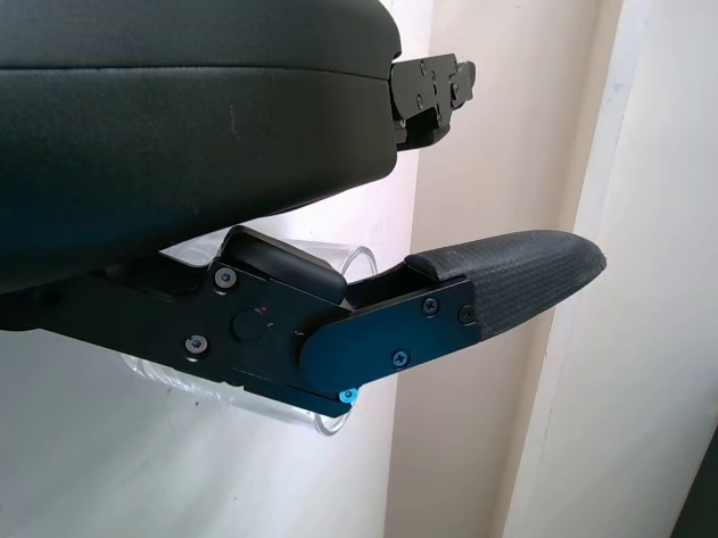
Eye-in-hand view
Given the surface at column 267, row 432 and the surface at column 696, row 418, return the one farther from the camera.
=> surface at column 696, row 418
What distance separates the surface at column 49, row 456 from the camera, in m? Round it. Leave out the unit.
=> 0.14
I want to know how far the surface at column 613, row 496 is from the camera. (in m) Round it. Leave out the unit.
=> 0.75
Does the surface at column 625, row 506 or the surface at column 39, row 523 sit farther from the camera?
=> surface at column 625, row 506
Depth reading at the surface at column 513, row 424, in m? Round it. Leave out the unit.
=> 0.76
distance from the surface at column 267, row 432 to the surface at column 613, row 496, in m? Round it. Leave out the unit.
=> 0.74
